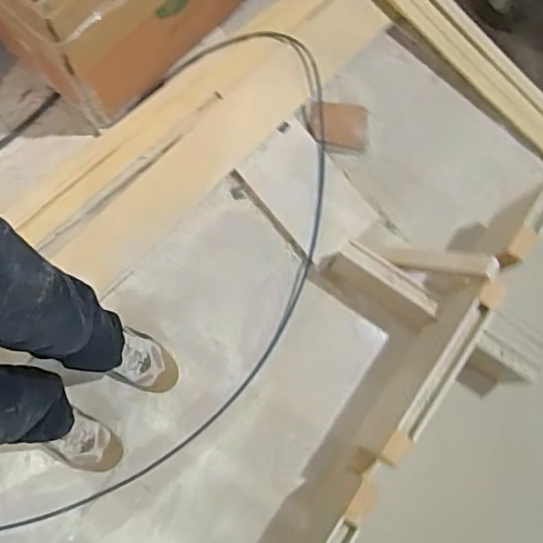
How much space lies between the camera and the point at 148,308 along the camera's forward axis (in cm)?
130.9

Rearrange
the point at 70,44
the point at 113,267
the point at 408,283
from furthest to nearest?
1. the point at 113,267
2. the point at 408,283
3. the point at 70,44

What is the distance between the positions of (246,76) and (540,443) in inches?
42.58

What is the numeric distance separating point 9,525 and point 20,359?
16.81 inches

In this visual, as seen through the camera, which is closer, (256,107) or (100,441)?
(100,441)

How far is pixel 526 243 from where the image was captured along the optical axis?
1.098 metres

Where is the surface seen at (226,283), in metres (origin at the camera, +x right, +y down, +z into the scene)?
(-0.103, 0.028, 1.334)

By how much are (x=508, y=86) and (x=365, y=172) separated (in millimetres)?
390

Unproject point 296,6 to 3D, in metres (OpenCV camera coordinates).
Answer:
(0.060, -0.647, 1.453)

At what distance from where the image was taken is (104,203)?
4.423 ft

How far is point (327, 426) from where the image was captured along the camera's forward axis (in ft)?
4.270

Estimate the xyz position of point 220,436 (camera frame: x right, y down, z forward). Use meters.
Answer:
(-0.115, 0.369, 1.295)

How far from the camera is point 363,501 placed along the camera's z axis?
102.9 cm

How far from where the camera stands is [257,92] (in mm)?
1384

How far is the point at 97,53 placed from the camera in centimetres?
111.2

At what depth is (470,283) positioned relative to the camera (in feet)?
3.962

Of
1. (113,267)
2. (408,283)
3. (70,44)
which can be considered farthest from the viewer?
(113,267)

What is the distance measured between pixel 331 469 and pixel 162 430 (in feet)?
1.230

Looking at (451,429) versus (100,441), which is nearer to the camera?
(100,441)

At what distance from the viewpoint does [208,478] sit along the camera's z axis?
1.270 meters

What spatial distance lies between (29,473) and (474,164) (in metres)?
1.217

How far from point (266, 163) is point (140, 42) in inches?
14.80

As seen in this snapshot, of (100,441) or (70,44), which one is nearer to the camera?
(70,44)
